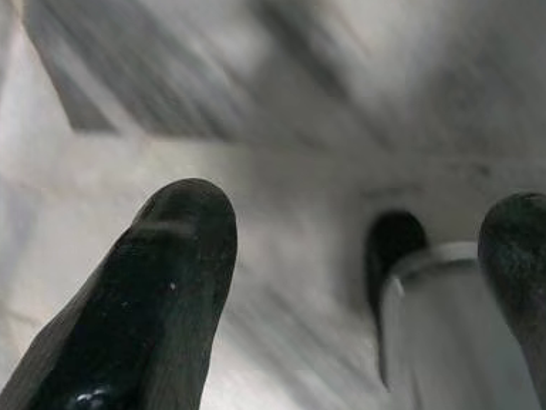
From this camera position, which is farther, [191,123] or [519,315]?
[191,123]

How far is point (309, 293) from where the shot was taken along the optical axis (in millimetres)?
642

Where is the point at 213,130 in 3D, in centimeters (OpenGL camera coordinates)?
(-6.5, 8.3, -64.8)

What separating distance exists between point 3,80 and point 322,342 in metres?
0.47

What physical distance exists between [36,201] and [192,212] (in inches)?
25.42

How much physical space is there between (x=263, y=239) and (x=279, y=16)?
0.812ft

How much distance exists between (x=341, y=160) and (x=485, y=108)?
0.17 meters

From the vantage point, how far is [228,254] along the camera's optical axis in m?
0.10

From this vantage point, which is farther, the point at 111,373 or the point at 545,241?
the point at 545,241

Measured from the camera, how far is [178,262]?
2.82 inches

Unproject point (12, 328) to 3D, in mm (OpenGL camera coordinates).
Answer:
(-294, -138, -692)

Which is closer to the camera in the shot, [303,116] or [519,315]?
[519,315]

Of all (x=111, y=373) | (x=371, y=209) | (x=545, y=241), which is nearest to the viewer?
(x=111, y=373)

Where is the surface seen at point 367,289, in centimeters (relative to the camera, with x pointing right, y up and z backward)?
(10.3, -9.1, -63.3)

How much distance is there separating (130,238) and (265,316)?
0.58m

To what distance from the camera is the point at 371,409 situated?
63.8 cm

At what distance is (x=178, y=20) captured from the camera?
649 millimetres

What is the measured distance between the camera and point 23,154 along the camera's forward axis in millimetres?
680

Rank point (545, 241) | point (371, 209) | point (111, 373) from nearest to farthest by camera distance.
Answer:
point (111, 373), point (545, 241), point (371, 209)

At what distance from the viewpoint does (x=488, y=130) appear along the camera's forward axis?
23.96 inches

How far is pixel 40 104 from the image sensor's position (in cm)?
67.5

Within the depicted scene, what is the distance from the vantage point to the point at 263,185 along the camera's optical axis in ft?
2.11

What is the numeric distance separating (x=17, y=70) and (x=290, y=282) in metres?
0.39
